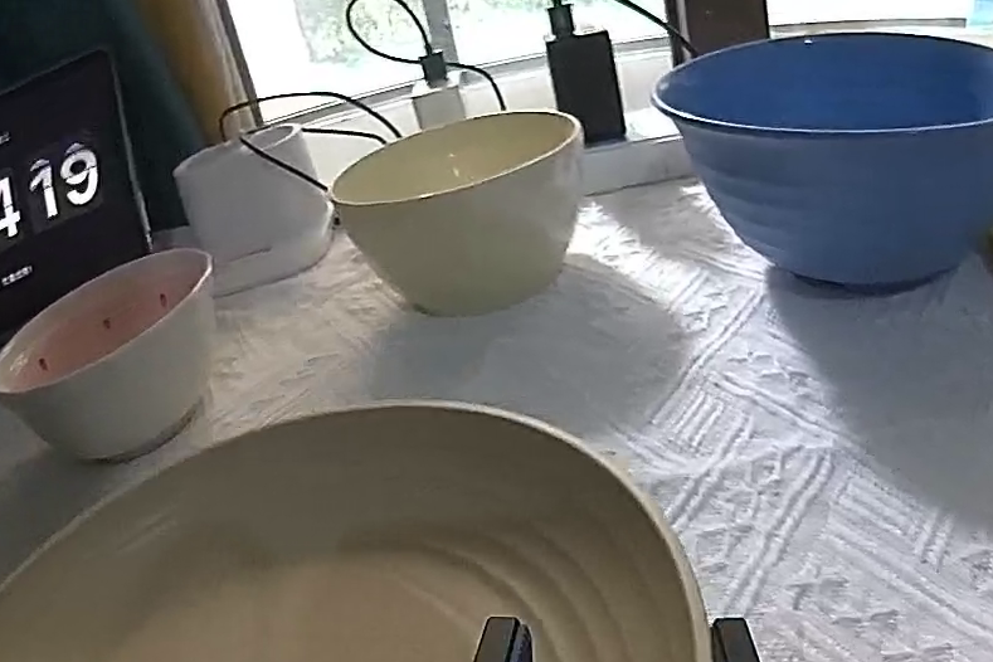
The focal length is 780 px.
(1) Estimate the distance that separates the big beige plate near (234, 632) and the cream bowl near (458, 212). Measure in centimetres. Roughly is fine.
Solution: approximately 19 centimetres
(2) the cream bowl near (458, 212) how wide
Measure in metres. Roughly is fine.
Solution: approximately 0.10 metres
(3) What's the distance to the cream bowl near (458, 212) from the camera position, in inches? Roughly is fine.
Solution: approximately 11 inches
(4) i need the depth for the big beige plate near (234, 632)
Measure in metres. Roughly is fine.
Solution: approximately 0.16 metres
